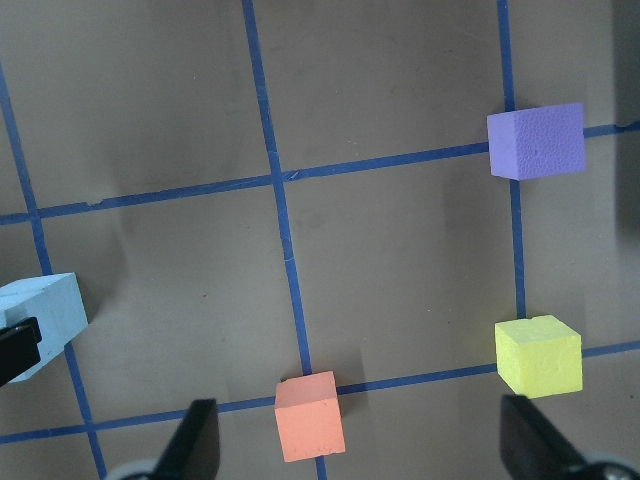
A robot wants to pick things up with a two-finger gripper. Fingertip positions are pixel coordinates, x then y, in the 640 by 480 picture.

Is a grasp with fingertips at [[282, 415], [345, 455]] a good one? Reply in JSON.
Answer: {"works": false, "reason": "finger_hits_object"}

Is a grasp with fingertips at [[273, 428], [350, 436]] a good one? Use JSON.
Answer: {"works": true}

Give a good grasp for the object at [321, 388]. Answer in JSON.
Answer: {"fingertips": [[270, 420], [350, 406]]}

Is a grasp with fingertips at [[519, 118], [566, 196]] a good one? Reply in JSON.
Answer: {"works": false, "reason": "finger_hits_object"}

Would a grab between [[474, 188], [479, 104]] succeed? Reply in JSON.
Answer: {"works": false, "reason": "misses"}

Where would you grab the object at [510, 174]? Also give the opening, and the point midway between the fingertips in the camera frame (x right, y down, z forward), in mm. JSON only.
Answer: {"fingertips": [[532, 93], [533, 188]], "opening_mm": 86, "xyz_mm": [194, -91, 429]}

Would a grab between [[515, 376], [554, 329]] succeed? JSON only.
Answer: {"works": false, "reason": "too_narrow"}

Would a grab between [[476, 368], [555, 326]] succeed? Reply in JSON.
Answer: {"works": false, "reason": "finger_hits_object"}

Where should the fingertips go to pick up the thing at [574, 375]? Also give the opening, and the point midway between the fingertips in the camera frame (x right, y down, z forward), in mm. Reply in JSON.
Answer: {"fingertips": [[506, 386], [564, 319]], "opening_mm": 90, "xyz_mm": [217, 116, 474]}

